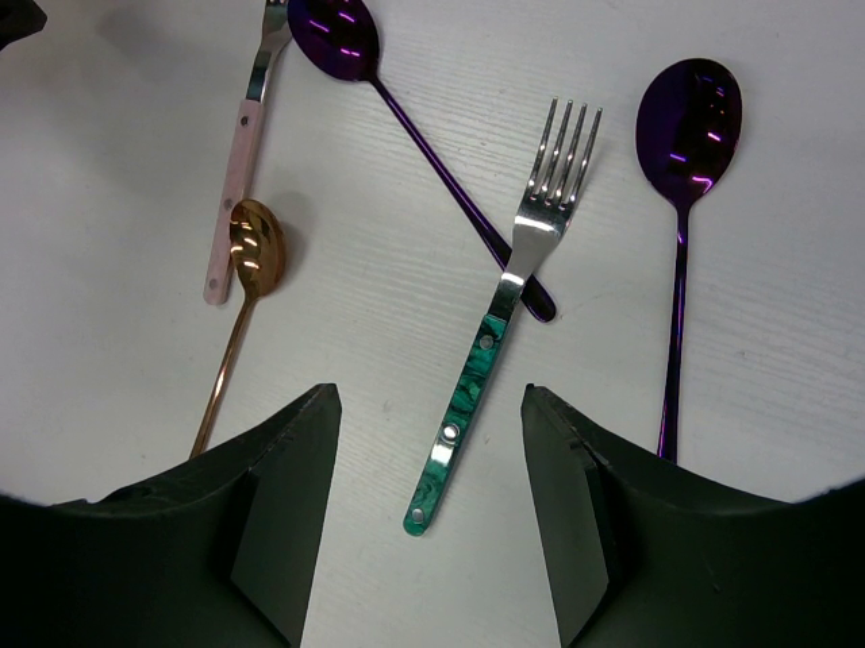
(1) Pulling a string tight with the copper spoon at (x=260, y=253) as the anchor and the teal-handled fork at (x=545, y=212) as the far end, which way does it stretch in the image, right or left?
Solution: right
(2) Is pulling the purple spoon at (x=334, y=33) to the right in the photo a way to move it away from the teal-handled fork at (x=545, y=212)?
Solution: no
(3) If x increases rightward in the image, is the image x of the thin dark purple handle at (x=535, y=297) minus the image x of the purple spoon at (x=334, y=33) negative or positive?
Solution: positive
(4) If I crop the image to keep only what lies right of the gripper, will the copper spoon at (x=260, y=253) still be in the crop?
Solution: no
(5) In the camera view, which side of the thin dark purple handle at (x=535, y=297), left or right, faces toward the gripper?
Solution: left
